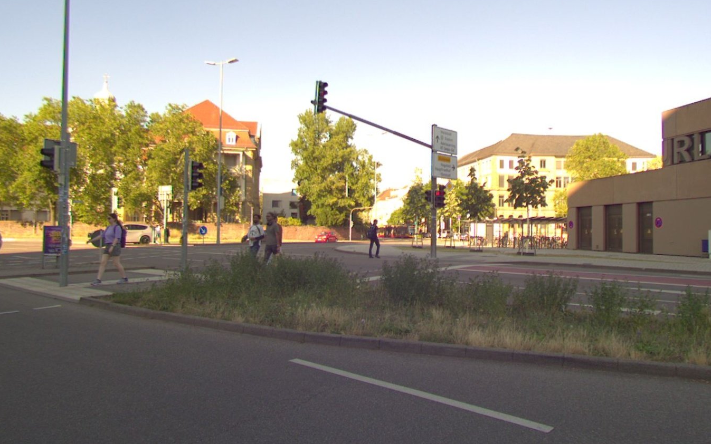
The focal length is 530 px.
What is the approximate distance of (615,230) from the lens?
103 ft

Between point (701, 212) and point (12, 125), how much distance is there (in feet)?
264

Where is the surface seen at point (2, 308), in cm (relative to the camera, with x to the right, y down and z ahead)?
(-623, 148, 978)

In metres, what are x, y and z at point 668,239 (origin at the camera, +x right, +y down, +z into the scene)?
(16.47, 0.89, 26.78)

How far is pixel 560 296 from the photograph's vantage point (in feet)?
27.9

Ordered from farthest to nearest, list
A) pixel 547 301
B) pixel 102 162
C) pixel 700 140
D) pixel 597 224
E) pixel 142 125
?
pixel 142 125 → pixel 102 162 → pixel 597 224 → pixel 700 140 → pixel 547 301

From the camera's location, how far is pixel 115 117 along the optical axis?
72.6 metres

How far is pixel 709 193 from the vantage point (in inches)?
951

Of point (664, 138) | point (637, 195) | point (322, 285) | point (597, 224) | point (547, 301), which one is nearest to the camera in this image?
point (547, 301)

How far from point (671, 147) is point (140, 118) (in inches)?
2686

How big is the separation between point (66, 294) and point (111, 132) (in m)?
66.6

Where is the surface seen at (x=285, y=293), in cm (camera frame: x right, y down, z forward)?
(-135, 137, 1049)

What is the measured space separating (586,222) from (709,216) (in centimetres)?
1082

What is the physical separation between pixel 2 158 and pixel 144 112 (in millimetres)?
18467

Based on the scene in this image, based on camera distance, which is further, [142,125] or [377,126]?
[142,125]

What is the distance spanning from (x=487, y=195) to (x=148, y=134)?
194 feet

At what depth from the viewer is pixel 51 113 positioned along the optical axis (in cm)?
7053

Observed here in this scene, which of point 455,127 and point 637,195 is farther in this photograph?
point 637,195

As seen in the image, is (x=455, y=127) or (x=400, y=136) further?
(x=455, y=127)

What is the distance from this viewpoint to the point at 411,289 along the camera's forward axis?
339 inches

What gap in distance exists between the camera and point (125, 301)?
30.8 feet

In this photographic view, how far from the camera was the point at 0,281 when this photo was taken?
1420cm

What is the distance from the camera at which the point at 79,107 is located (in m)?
75.9
